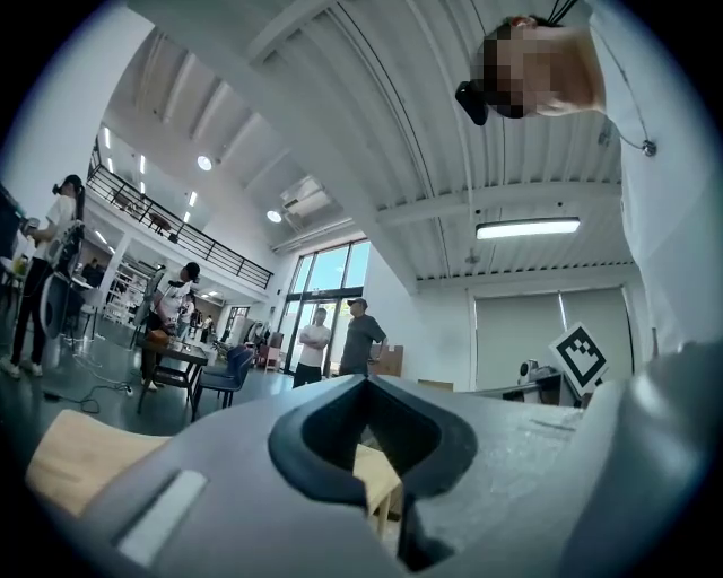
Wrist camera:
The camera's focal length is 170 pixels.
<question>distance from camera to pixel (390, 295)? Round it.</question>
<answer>3.7 m.</answer>
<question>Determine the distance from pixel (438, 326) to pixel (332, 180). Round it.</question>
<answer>2.9 m.</answer>
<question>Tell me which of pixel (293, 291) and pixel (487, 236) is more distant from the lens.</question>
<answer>Pixel (293, 291).</answer>
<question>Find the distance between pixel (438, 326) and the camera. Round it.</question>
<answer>3.0 m.</answer>
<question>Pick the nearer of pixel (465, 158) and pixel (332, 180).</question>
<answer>Pixel (465, 158).</answer>
